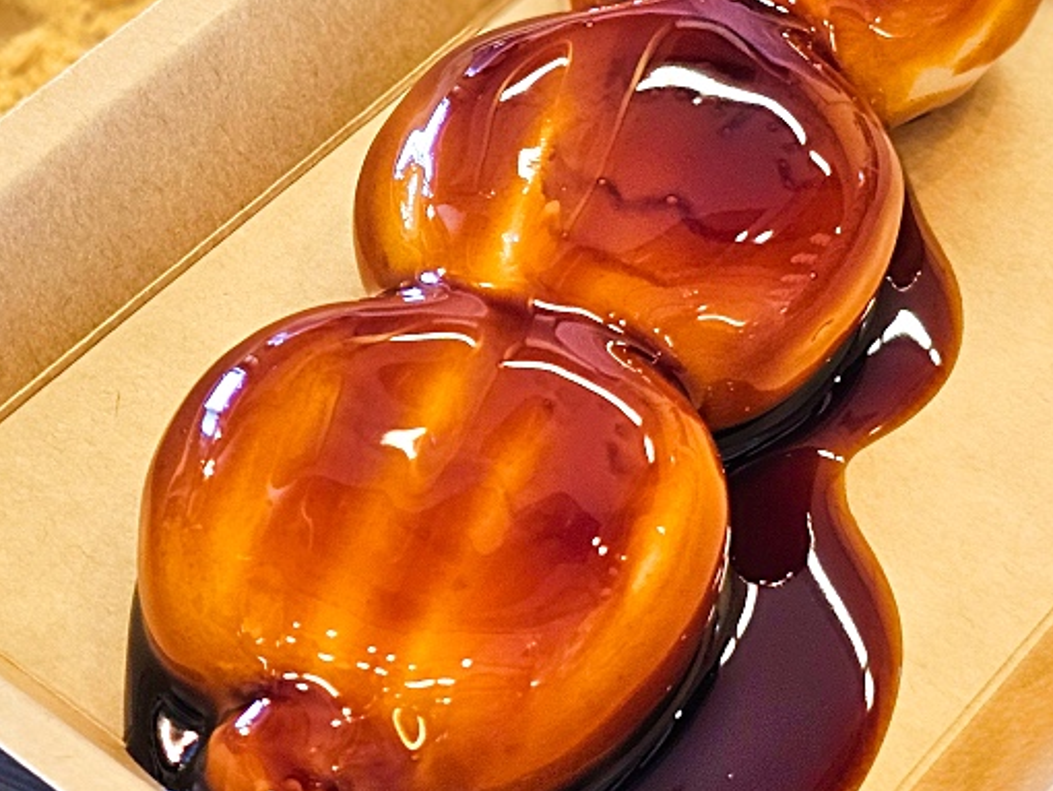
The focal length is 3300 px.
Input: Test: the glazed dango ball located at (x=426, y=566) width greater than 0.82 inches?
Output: Yep.
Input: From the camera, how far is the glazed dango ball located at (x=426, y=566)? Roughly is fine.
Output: 9 inches.
